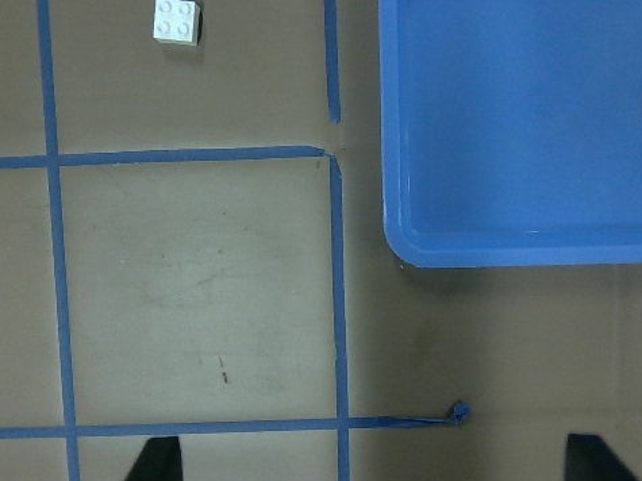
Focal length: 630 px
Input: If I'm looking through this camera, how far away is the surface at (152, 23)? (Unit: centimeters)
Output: 52.0
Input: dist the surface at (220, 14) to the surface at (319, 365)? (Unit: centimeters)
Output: 31.2
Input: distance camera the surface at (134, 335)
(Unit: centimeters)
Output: 55.2
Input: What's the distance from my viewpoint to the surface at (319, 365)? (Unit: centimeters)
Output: 55.1
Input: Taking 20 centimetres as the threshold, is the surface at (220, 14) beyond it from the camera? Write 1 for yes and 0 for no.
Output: 1
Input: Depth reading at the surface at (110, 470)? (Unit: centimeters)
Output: 56.8
